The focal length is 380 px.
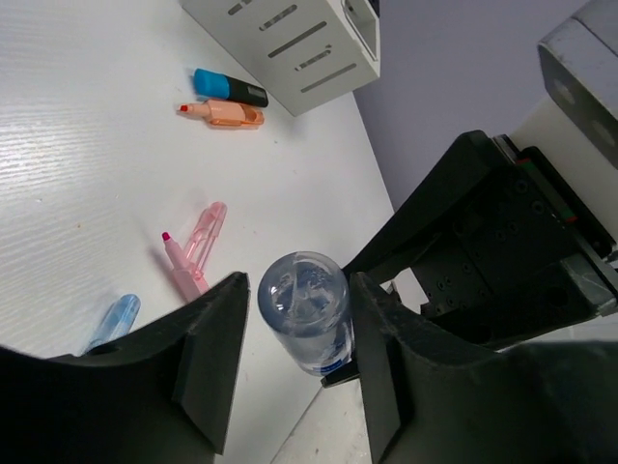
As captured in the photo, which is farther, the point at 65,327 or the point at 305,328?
the point at 65,327

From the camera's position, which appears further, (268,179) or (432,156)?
(432,156)

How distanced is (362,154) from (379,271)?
52.7 cm

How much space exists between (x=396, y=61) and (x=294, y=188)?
0.392 m

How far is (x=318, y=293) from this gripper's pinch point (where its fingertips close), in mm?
18

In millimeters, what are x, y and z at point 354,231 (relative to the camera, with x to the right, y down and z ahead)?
(67, -9, 589)

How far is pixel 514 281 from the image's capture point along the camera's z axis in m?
0.153

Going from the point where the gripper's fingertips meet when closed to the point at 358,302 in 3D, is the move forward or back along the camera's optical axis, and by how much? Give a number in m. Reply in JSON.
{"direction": "back", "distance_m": 0.026}

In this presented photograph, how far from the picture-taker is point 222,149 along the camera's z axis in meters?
0.382

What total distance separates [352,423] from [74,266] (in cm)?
36.7

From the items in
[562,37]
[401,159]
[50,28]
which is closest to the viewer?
[562,37]

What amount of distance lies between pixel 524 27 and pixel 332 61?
0.382m

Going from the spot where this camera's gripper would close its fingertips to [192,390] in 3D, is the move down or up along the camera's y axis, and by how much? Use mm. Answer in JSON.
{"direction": "down", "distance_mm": 18}

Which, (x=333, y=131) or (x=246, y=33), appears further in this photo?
(x=333, y=131)

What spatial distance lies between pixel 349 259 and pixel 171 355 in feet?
1.605

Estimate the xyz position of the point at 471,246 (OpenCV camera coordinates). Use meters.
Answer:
(0.072, 0.004, 0.169)

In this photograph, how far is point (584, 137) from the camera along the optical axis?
0.127 metres

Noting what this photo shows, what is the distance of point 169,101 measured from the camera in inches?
13.31

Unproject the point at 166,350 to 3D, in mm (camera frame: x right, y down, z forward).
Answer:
(-28, 22, 73)

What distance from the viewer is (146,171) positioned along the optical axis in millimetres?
303

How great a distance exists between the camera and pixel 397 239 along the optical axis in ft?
0.562

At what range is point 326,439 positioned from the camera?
1.363 feet

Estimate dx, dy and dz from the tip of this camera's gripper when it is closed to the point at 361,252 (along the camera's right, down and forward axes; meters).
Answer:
(0.030, -0.009, 0.033)

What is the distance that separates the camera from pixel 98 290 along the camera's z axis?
25.3 centimetres

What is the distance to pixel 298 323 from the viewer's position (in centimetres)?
12.8

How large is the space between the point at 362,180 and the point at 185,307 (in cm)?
57.8

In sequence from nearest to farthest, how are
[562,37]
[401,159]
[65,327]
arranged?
[562,37], [65,327], [401,159]
